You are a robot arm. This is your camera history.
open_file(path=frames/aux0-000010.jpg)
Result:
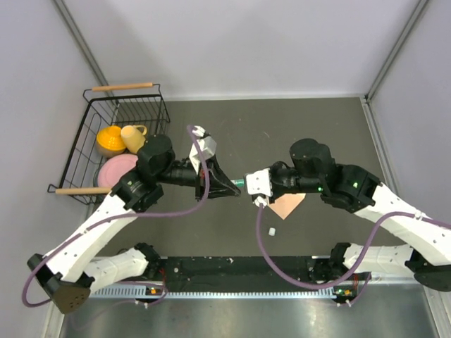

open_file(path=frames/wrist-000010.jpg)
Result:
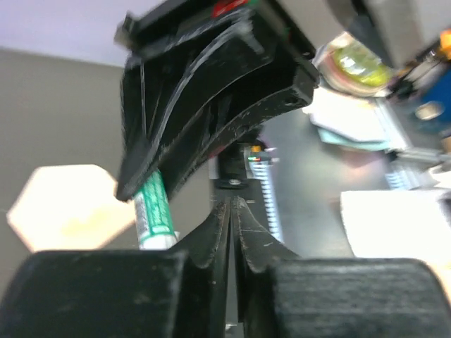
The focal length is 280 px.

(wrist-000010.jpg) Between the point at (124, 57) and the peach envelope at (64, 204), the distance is 17 inches.
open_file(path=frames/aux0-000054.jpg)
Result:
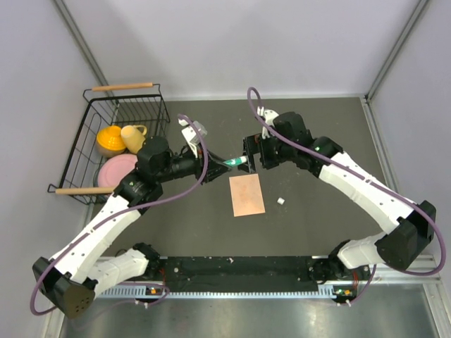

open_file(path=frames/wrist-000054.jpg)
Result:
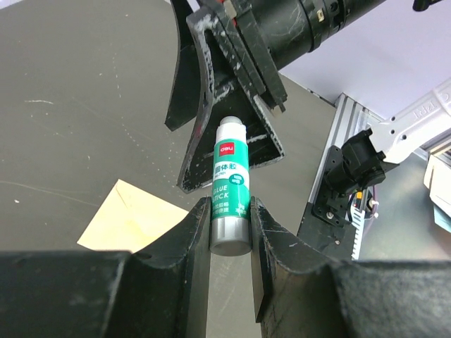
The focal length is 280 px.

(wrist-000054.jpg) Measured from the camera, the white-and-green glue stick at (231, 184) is 6 inches away.
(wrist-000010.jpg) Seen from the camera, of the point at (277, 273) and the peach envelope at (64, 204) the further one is the peach envelope at (64, 204).
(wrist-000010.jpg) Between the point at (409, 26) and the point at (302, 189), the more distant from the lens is the point at (302, 189).
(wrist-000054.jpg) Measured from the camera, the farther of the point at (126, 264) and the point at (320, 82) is the point at (320, 82).
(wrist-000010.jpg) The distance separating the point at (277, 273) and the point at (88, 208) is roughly 20 inches.
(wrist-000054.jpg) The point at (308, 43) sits 7 inches from the camera.
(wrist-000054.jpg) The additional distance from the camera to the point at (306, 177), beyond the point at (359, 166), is 4 inches.
